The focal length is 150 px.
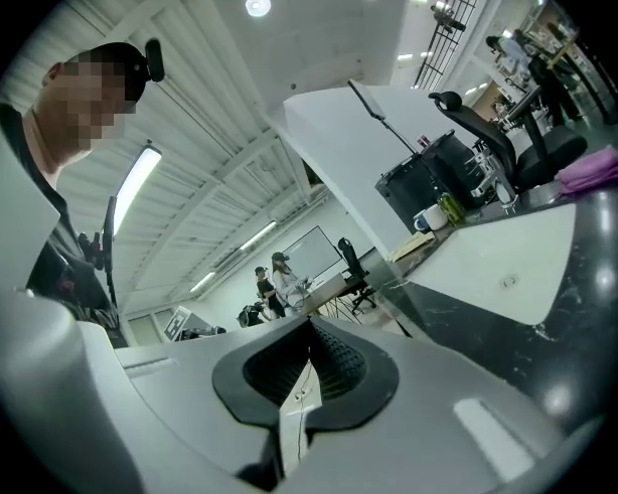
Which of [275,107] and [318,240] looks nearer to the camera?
[275,107]

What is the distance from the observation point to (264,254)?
3613 millimetres

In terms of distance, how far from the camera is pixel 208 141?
137.5cm

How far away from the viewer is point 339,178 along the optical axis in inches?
45.59

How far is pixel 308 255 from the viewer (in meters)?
3.384

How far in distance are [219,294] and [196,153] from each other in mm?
3346

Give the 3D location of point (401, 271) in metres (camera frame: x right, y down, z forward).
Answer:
(0.340, 0.091, 0.511)

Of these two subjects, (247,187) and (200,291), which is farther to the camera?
(200,291)

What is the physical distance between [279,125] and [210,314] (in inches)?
175.57

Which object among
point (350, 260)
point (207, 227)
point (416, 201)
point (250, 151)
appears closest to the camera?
point (416, 201)

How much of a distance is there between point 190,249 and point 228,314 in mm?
1887

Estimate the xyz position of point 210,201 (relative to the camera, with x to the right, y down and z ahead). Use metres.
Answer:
(-1.653, -0.754, 2.246)

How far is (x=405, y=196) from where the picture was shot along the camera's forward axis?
1.235m

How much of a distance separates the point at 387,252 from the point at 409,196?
608 millimetres

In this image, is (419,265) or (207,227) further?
(207,227)

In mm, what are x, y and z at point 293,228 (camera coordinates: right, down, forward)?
(-375, -436, 3629)

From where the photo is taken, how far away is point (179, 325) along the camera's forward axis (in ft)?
0.613

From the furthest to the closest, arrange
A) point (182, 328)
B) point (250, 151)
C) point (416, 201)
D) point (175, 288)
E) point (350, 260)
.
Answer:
1. point (175, 288)
2. point (350, 260)
3. point (250, 151)
4. point (416, 201)
5. point (182, 328)

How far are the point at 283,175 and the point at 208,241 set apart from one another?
229.0 centimetres

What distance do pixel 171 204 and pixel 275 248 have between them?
7.630ft

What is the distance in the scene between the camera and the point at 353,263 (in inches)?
89.71

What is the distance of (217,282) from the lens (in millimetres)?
3569

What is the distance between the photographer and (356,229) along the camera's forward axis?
3.519m
